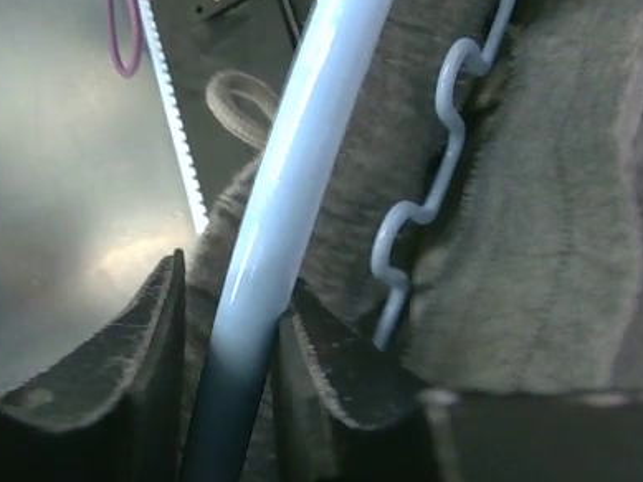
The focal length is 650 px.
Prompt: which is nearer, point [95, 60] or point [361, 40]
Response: point [361, 40]

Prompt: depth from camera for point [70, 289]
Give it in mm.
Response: ~588 millimeters

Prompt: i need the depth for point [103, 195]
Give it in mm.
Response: ~572 millimeters

